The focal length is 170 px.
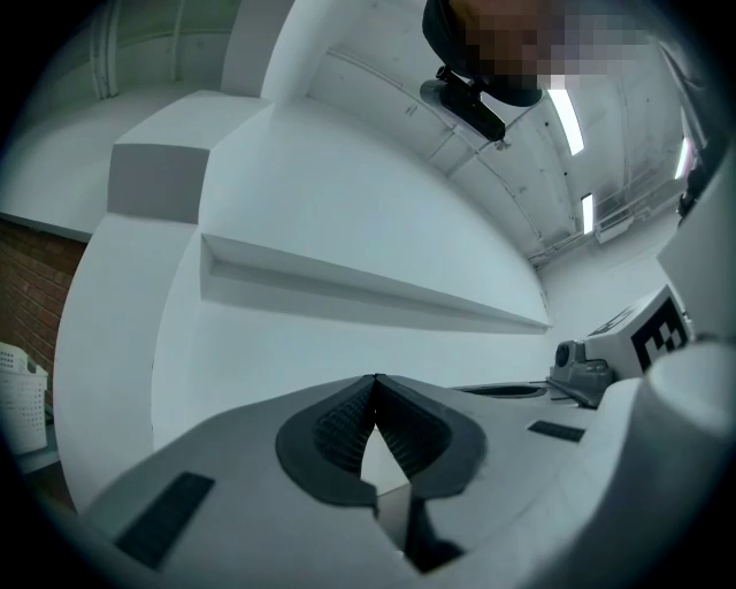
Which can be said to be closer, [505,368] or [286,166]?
[286,166]

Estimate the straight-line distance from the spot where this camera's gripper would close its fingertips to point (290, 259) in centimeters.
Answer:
49.5

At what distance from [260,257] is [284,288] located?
13.8 centimetres

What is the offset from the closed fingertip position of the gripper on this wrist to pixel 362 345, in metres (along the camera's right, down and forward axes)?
(-0.041, 0.154, 0.540)

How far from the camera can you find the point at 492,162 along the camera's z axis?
1.59 meters

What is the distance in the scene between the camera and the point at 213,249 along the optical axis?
415 millimetres

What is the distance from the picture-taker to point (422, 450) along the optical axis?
0.06m

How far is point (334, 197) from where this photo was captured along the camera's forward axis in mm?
639

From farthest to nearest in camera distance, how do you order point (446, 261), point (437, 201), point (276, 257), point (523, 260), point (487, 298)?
1. point (523, 260)
2. point (437, 201)
3. point (487, 298)
4. point (446, 261)
5. point (276, 257)

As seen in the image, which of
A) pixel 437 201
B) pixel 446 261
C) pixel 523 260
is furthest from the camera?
pixel 523 260

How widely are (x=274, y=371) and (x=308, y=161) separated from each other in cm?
85.0

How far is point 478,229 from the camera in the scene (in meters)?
1.50

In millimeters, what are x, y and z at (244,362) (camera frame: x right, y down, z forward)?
(-379, 213, 430)

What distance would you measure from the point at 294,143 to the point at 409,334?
108.1 centimetres

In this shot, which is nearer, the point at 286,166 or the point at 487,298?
the point at 286,166

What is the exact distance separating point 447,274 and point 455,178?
1623 millimetres

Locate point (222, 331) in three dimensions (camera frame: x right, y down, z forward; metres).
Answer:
(-0.450, 0.122, 0.425)

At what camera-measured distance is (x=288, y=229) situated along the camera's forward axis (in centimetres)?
48.9

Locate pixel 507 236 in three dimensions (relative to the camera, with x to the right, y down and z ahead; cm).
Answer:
(221.5, -90.3, 233.5)

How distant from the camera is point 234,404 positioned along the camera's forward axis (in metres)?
0.37

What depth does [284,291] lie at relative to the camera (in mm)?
570

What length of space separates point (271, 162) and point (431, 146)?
1637 mm

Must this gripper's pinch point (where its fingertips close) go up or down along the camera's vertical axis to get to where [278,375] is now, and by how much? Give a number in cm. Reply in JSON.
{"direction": "down", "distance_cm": 20.6}

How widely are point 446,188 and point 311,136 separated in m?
1.31

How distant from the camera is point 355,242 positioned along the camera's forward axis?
611 millimetres

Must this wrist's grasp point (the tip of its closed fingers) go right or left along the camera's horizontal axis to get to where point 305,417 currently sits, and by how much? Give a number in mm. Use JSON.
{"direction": "left", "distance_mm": 34}

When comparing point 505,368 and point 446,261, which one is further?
point 505,368
